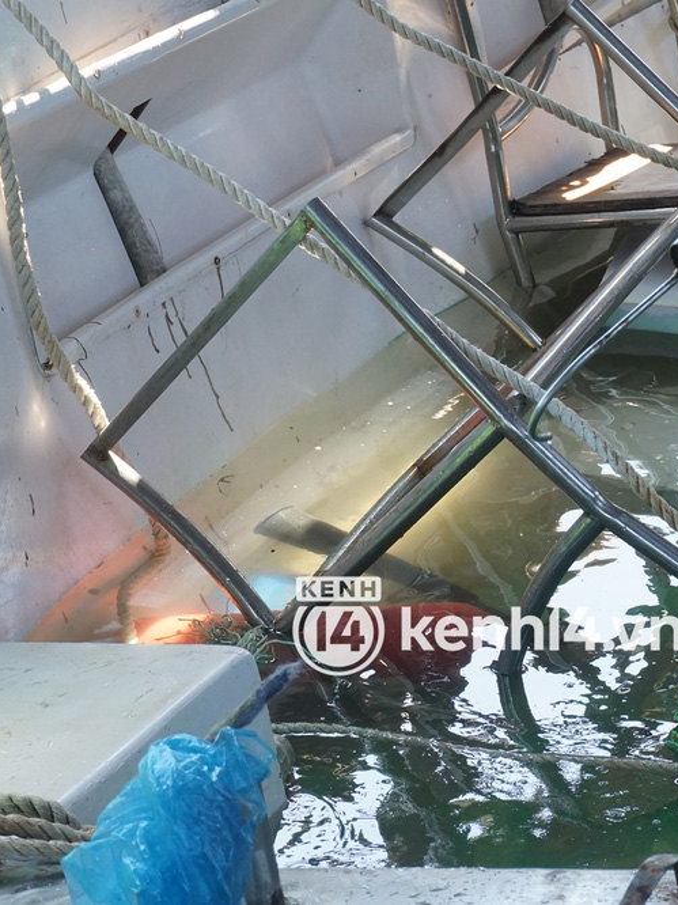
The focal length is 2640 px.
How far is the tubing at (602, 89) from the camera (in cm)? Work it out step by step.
Edge pixels: (597, 45), (613, 129)
True span ≈ 15.5 cm
Apparent span = √((613 − 597)² + (129 − 45)²) = 86 px
Depth = focal length × true span / apparent span = 2640 × 15.5 / 86 = 475.8 cm
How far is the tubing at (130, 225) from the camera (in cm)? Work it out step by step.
Edge pixels: (101, 152), (155, 279)
True span ≈ 22.0 cm
Apparent span = √((155 − 101)² + (279 − 152)²) = 138 px
Depth = focal length × true span / apparent span = 2640 × 22.0 / 138 = 420.9 cm
